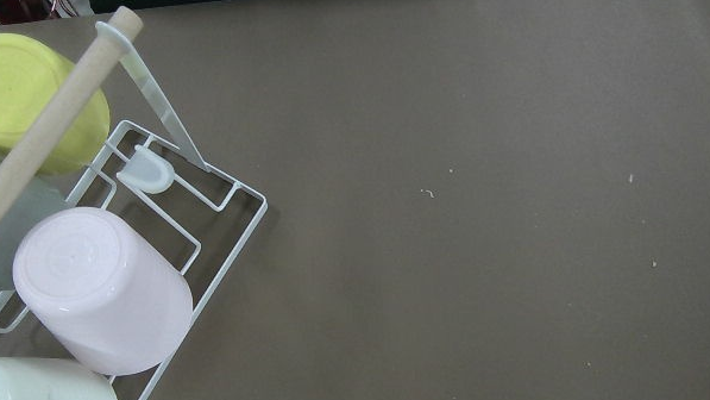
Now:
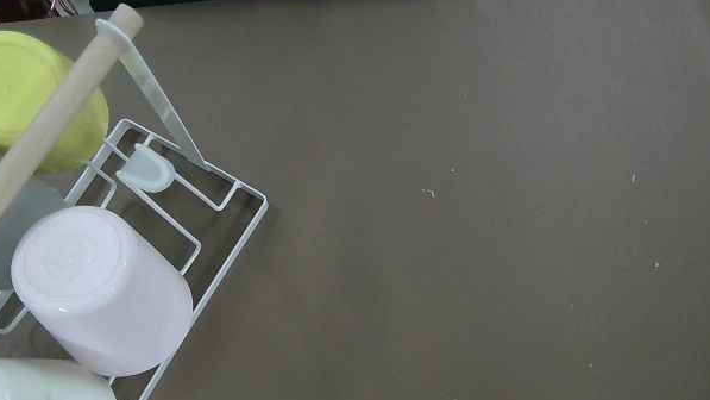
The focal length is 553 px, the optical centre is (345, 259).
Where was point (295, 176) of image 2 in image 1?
[294, 177]
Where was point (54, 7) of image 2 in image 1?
[54, 9]
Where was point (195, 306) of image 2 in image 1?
[195, 306]
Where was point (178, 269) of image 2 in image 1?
[178, 269]
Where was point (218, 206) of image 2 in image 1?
[217, 207]
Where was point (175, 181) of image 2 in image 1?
[175, 182]
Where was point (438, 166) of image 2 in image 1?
[436, 166]
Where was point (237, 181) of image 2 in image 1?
[236, 182]
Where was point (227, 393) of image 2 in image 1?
[227, 392]
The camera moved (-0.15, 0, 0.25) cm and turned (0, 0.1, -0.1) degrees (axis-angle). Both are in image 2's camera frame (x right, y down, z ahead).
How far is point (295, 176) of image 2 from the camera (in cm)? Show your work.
Match in image 1: (294, 177)
Lens distortion: small
Corrected for the turn = (294, 177) rotated by (0, -0.1, 0.1) degrees = (293, 177)
Disparity in x = 293 - 295 = -2 px, too small to triangulate
Depth ≈ 43.8 cm
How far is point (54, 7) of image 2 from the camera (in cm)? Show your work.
Match in image 1: (54, 9)
Lens distortion: small
Corrected for the turn = (54, 9) rotated by (0, -0.1, 0.1) degrees = (53, 8)
Disparity in x = 53 - 54 = -1 px, too small to triangulate
Depth ≈ 52.0 cm
